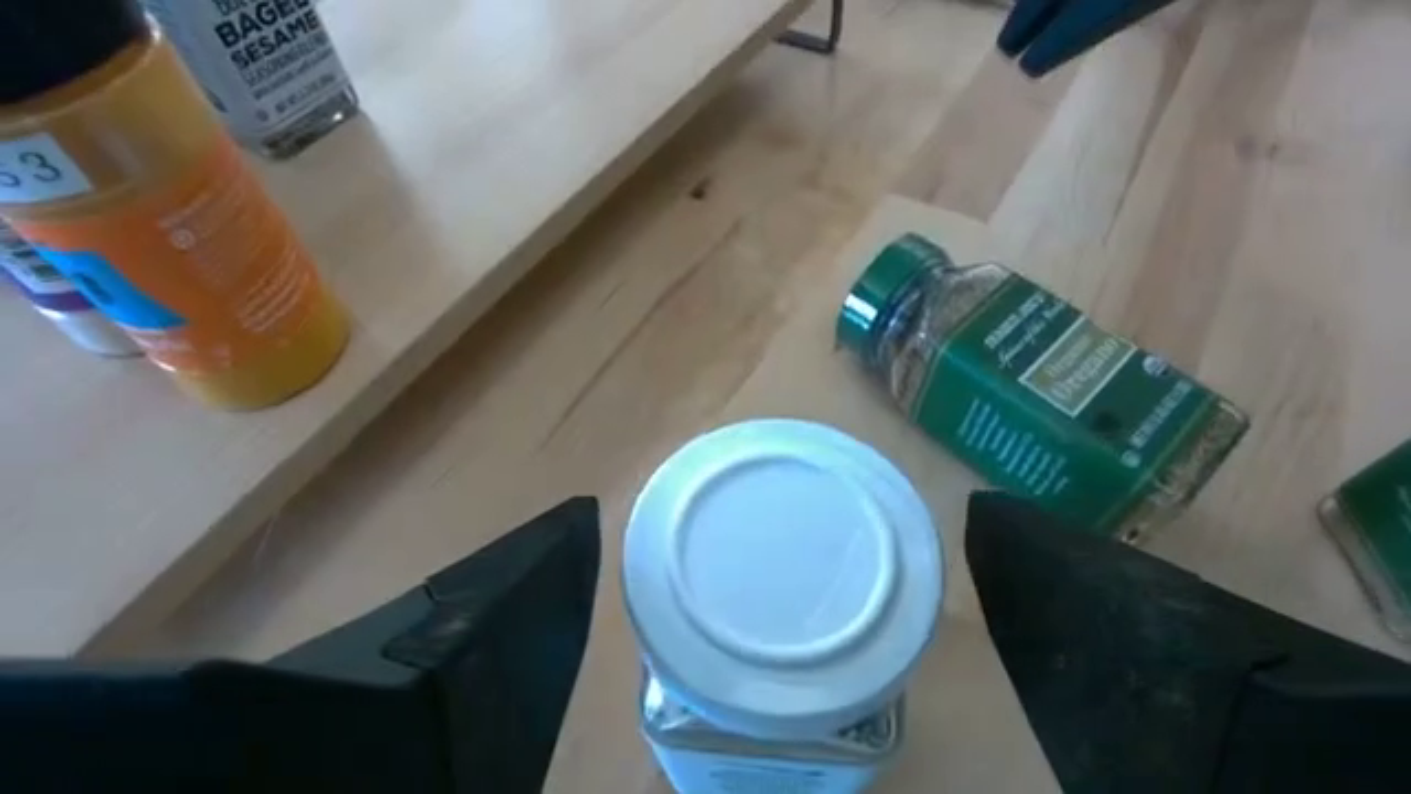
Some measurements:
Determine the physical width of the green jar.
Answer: About 5.6 cm.
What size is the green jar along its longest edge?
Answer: About 10.8 cm.
